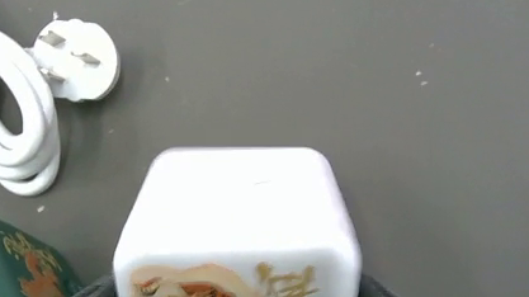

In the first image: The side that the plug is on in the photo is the left.
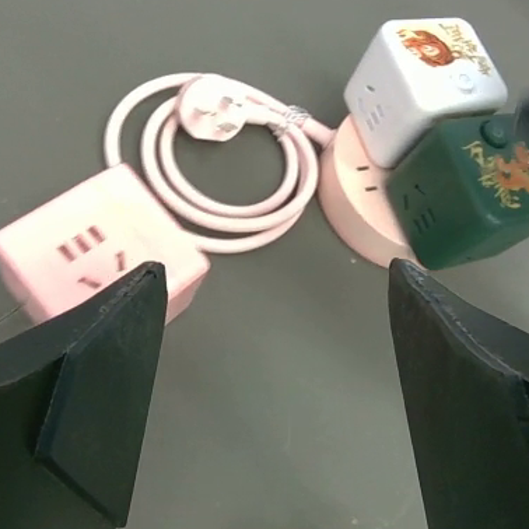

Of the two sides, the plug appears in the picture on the right.
